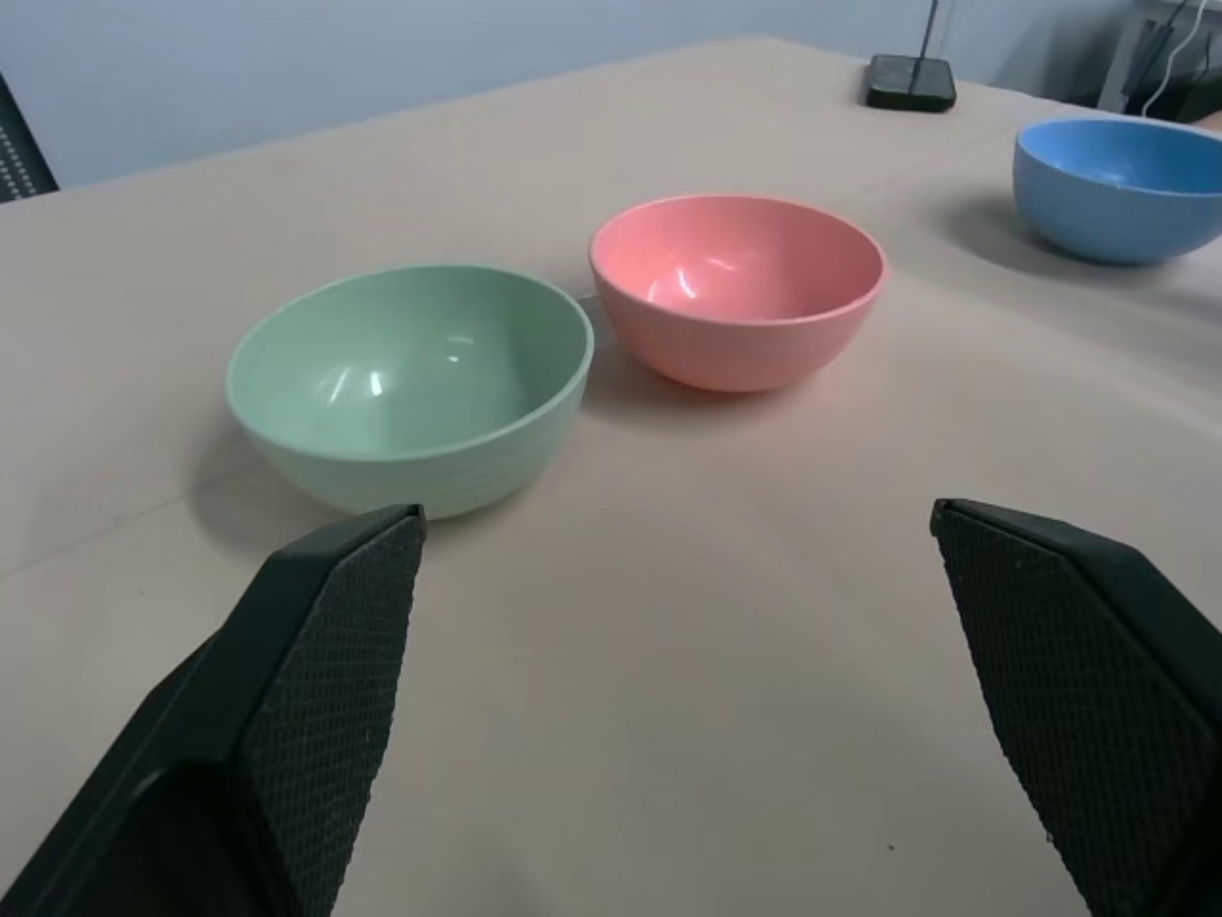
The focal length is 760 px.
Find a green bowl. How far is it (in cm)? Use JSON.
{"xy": [426, 383], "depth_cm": 33.6}
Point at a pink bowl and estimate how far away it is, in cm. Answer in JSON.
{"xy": [732, 295], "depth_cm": 39.3}
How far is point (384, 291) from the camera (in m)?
0.335
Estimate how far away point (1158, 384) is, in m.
0.348
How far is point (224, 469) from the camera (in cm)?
30.9
